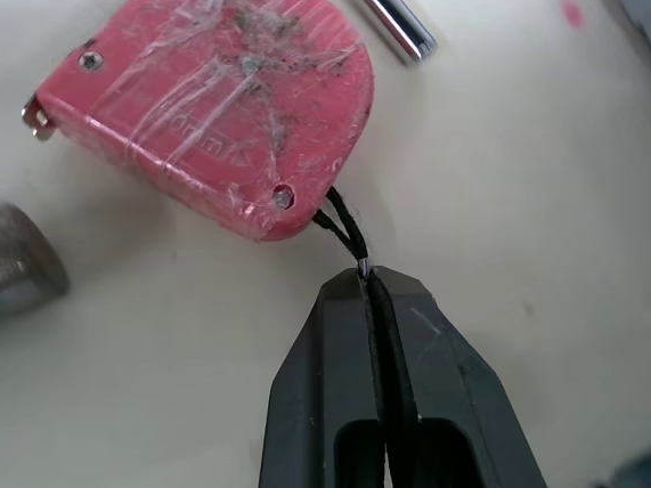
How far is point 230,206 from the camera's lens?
7.7 cm

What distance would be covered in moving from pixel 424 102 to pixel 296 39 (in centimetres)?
3.6

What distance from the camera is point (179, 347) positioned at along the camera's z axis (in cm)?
8.6

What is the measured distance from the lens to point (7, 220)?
0.080 m

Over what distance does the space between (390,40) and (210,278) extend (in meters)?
0.074

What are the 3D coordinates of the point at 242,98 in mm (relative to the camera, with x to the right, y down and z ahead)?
(-16, -27, 83)

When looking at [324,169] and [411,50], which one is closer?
[324,169]

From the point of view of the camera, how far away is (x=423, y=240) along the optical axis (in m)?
0.098

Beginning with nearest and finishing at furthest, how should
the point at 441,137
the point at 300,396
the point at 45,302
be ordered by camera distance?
1. the point at 300,396
2. the point at 45,302
3. the point at 441,137

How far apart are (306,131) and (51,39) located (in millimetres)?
63

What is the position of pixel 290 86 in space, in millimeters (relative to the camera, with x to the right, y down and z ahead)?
(-7, -31, 86)

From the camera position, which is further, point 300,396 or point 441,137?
point 441,137

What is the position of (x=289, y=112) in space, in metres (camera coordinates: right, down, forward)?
(-0.007, -0.025, 0.084)

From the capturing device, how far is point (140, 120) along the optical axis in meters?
0.078

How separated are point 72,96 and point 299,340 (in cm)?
5.8

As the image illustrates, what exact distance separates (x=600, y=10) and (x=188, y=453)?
15.7cm

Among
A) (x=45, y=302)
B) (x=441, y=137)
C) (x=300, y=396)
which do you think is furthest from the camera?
(x=441, y=137)

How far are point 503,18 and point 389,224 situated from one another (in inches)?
2.77

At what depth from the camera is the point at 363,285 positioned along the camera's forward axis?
0.091m

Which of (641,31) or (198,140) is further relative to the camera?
(641,31)

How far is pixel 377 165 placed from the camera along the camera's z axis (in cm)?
10.2

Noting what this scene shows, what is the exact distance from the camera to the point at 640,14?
5.07 inches

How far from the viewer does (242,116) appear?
3.23 inches
